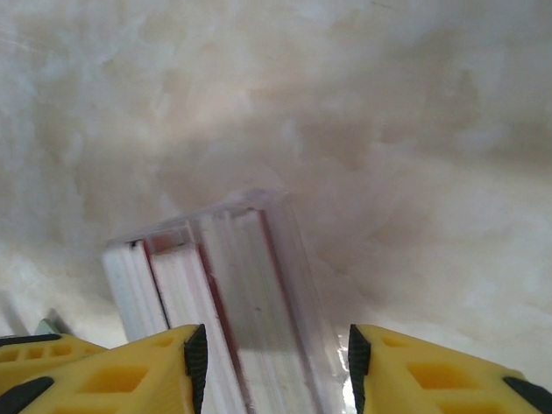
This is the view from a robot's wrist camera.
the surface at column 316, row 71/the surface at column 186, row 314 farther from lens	The surface at column 316, row 71
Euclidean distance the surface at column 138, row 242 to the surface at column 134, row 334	0.042m
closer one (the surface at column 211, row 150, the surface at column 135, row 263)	The surface at column 135, row 263
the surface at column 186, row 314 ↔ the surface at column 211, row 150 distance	0.091m
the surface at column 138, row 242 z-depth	0.134m
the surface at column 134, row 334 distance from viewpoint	0.144m
